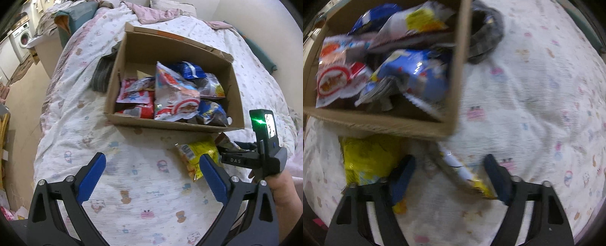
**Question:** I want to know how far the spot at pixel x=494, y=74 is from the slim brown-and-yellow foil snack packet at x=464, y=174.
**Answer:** The distance of the spot at pixel x=494, y=74 from the slim brown-and-yellow foil snack packet at x=464, y=174 is about 0.135 metres.

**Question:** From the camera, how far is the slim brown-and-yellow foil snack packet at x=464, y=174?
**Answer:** The slim brown-and-yellow foil snack packet at x=464, y=174 lies at roughly 0.092 metres from the camera.

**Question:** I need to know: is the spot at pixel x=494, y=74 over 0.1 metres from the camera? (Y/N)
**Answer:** Y

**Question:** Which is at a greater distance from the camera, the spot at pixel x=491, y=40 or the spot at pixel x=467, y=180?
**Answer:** Of the spot at pixel x=491, y=40 and the spot at pixel x=467, y=180, the more distant from the viewpoint is the spot at pixel x=491, y=40.

